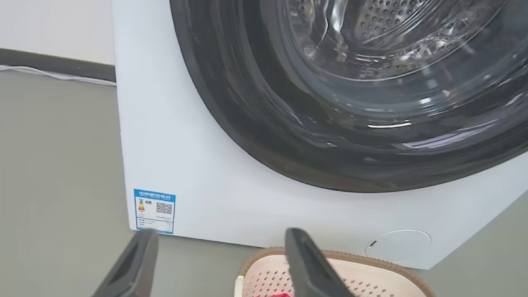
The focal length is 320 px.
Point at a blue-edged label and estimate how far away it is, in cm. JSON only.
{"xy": [152, 202], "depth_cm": 53.1}
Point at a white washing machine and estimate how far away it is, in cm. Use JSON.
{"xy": [356, 99], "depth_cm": 38.2}
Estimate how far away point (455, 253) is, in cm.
68.3
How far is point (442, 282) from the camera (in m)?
0.627
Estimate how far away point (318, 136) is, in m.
0.392
